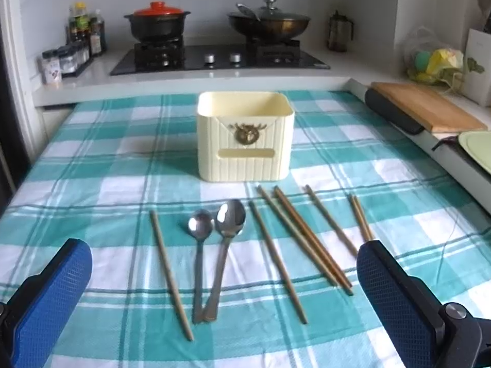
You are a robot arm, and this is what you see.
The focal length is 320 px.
Operator: Please tell me whether the cream utensil holder @ (243, 130) or the stove @ (172, 56) is farther from the camera.
Robot: The stove.
Operator: Width of the cream utensil holder @ (243, 130) please. Roughly is fine.
Robot: 16 centimeters.
Operator: Can you estimate how far the stove @ (172, 56) is from the cream utensil holder @ (243, 130)? Roughly is fine.
Robot: 72 centimeters.
